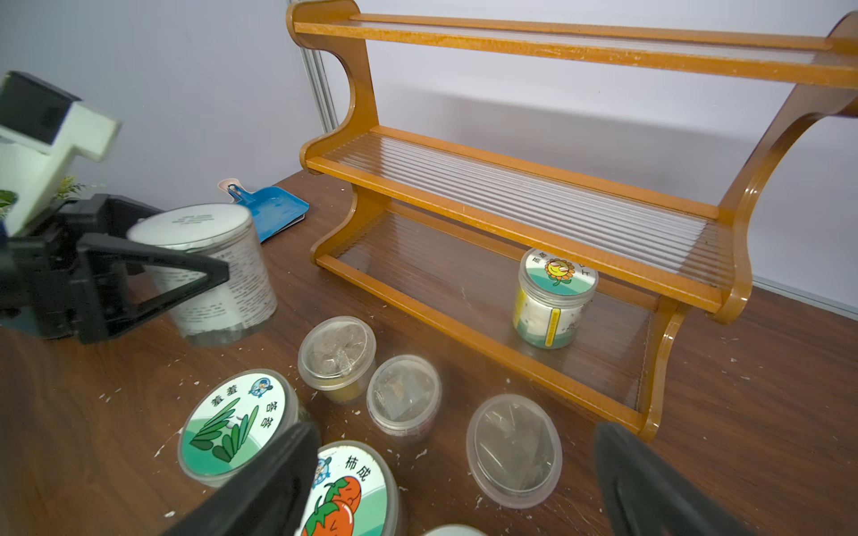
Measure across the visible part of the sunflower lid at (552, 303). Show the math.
True size ≈ 7.2 cm
Edges: (517, 291), (581, 314)
Size in pixels = √((581 - 517)² + (314 - 291)²) = 68 px
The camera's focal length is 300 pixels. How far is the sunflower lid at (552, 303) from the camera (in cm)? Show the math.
Depth = focal length × true size / size in pixels = 300 × 7.2 / 68 = 31.8 cm
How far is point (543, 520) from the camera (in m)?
0.269
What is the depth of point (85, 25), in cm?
45.4
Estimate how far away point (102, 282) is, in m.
0.199
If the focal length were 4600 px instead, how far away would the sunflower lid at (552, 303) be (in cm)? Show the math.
Depth = focal length × true size / size in pixels = 4600 × 7.2 / 68 = 487.1 cm
